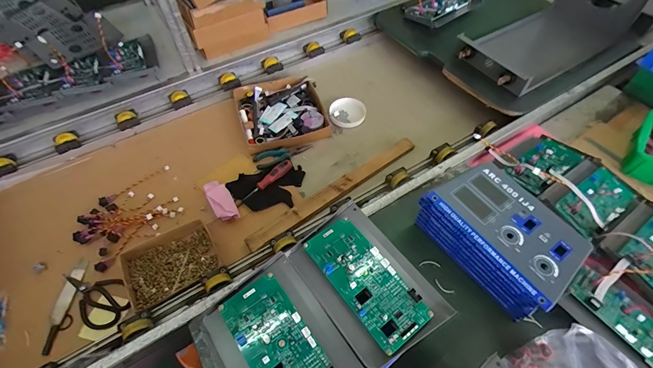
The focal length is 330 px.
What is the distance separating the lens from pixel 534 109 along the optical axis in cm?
82.6

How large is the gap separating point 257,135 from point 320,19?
50.1 centimetres

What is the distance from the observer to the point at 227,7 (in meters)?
0.856

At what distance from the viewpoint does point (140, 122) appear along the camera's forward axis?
2.830ft

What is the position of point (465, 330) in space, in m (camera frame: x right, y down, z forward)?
(0.227, 0.240, 0.534)

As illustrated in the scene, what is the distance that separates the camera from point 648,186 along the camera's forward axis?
0.723m

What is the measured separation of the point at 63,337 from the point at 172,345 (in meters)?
0.208

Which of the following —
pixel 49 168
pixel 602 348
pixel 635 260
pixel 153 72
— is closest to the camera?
pixel 602 348

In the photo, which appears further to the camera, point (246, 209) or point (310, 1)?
point (310, 1)

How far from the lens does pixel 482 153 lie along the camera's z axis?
764 millimetres

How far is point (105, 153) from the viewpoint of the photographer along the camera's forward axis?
82.6 cm

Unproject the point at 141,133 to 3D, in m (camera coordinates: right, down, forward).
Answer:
(-0.490, -0.133, 0.864)

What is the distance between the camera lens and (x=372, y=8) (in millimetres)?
1132

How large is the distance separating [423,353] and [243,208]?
469mm

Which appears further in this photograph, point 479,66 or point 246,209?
point 479,66

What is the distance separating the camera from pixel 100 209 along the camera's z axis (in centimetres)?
73.3

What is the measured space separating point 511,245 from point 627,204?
0.388 m

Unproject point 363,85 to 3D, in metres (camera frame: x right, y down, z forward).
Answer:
(0.115, -0.302, 1.000)

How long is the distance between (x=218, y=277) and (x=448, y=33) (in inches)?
36.86

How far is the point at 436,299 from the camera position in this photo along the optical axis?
471 mm

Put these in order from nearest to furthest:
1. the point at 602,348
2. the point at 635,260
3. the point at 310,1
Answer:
the point at 602,348 < the point at 635,260 < the point at 310,1

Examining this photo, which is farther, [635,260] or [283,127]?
[283,127]

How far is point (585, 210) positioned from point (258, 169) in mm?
713
